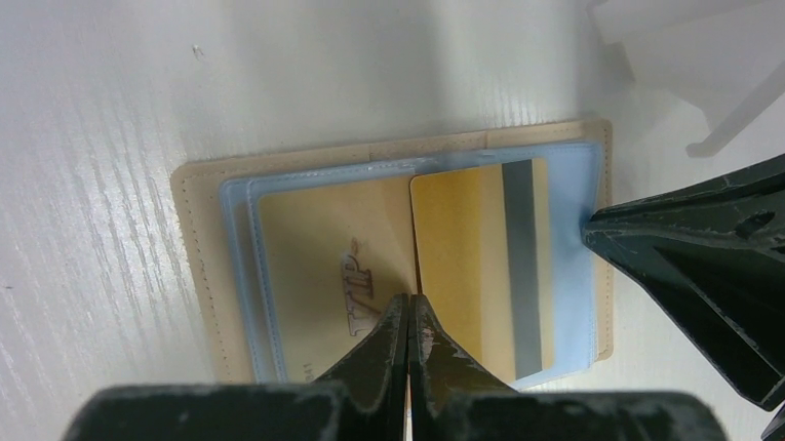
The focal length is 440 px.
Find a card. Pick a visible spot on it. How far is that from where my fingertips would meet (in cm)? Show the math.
Where the fingertips would meet: pixel (409, 303), depth ≈ 14.9 cm
Card: pixel (337, 228), depth ≈ 14.3 cm
Forward = object depth - fingertip depth = 14.3 - 14.9 = -0.6 cm
Right of the fingertips ≈ -2.3 cm
Down from the fingertips ≈ -2.5 cm
Distance = √(forward² + right² + down²) = √((-0.6)² + (-2.3)² + (-2.5)²) = 3.4 cm
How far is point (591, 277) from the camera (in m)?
0.189
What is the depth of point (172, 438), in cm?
3.1
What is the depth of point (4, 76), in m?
0.109
